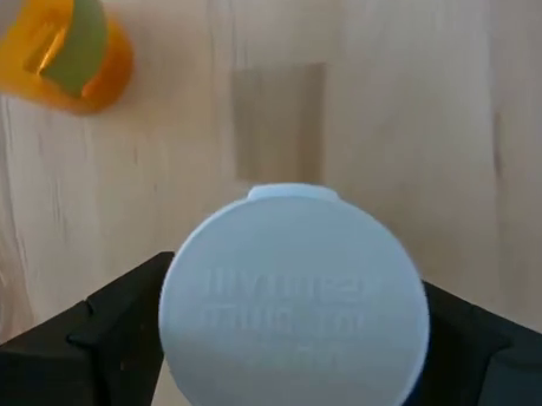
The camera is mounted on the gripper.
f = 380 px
Operator: Of pixel (328, 309) and pixel (411, 34), which has the smaller depth?
Robot: pixel (328, 309)
Operator: When you look at this photo, can you tell me which of the two, the held bottle @ (295, 314) or pixel (123, 44), is positioned farther away from the camera that took it?
Robot: pixel (123, 44)
Operator: is pixel (194, 123) further away than 50 millimetres from cam
Reply YES or NO.
Robot: YES.
Operator: In the actual world, pixel (328, 309) is how far from the held bottle @ (295, 314)? Report lengths in mm. Leave out the unit.
Robot: 5
Operator: If I drew a straight line from pixel (144, 303) to pixel (411, 34), how long would it be? Report lengths in mm. Leave out the unit.
Robot: 115
Operator: Distance of pixel (21, 223) from the lens? Report lengths in mm. Leave out the unit.
Robot: 132
Operator: What is the depth value of pixel (393, 192)? Report lengths in mm. Leave out the unit.
Robot: 129
